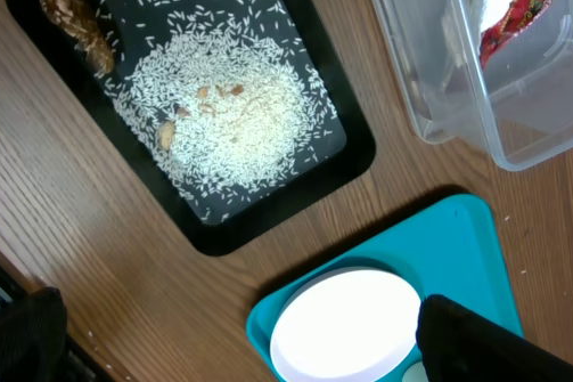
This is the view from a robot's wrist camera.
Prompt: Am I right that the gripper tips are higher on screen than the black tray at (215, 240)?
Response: no

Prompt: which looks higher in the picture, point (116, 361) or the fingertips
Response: the fingertips

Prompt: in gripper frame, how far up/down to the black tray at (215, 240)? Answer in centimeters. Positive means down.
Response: 14.7

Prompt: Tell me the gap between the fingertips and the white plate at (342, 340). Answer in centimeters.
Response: 41.6

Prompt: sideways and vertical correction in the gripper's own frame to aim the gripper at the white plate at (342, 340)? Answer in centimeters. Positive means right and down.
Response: (12.1, 30.9)

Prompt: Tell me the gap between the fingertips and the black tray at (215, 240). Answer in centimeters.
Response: 27.9

